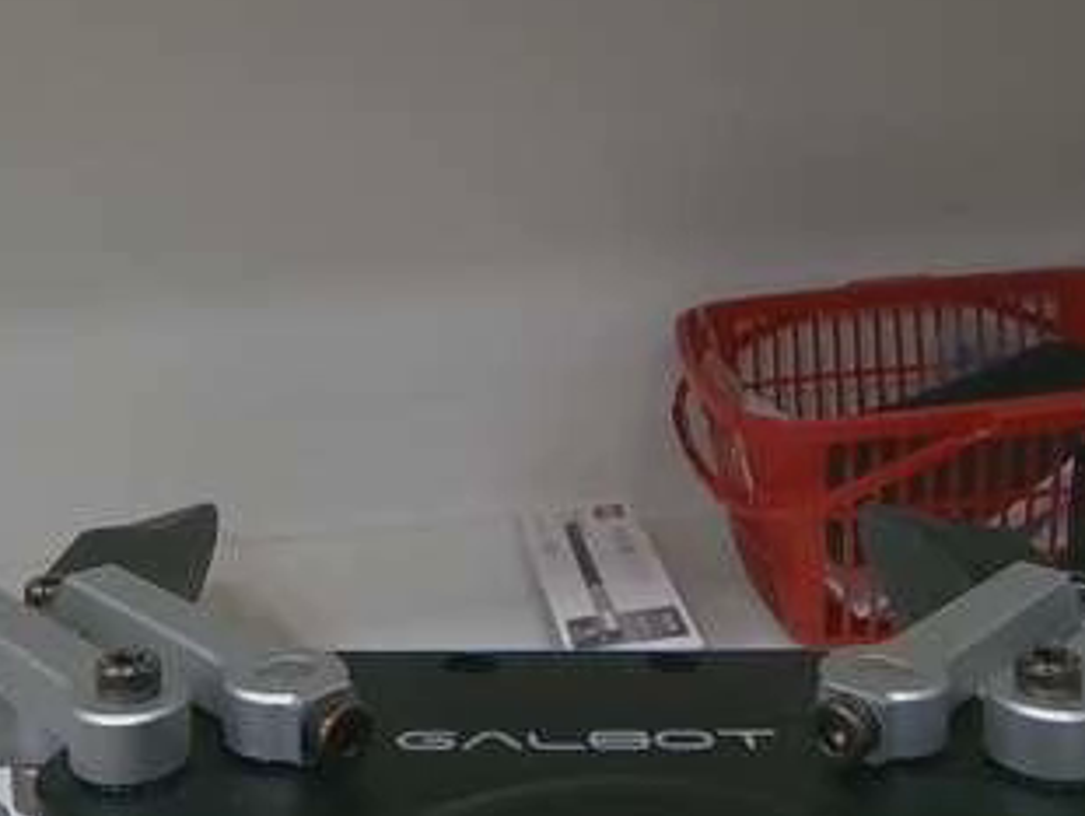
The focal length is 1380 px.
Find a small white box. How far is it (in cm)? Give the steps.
Position in the image: (600, 572)
Edges: (546, 604), (663, 566)
Size in pixels = √((663 - 546)² + (604 - 566)²) = 123 px
Physical size ≈ 5.9 cm
Depth = focal length × physical size / size in pixels = 1380 × 5.9 / 123 = 66.2 cm
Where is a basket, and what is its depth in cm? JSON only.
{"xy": [827, 450], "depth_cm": 55.9}
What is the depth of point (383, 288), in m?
0.720
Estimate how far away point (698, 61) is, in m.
0.699
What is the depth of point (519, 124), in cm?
70.3
